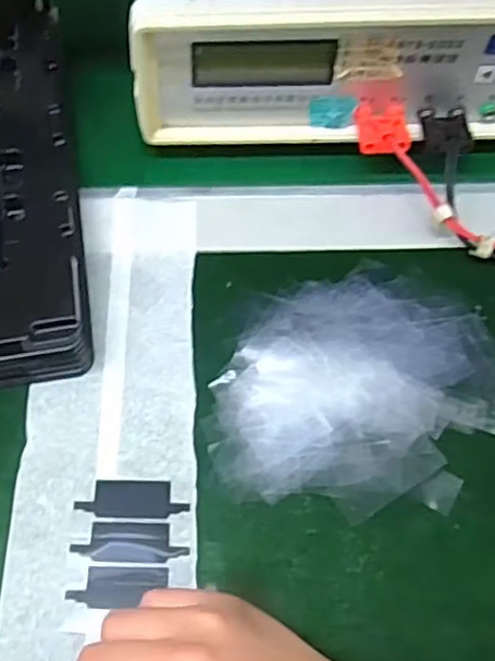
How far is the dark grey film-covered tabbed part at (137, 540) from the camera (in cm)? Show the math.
Edges: (69, 545), (189, 548)
Real size ~ 5.8 cm
Size in pixels = sqrt((189 - 69)**2 + (548 - 545)**2) = 120 px
Focal length ~ 670 px
Distance from the camera = focal length * real size / size in pixels = 670 * 5.8 / 120 = 32.4 cm
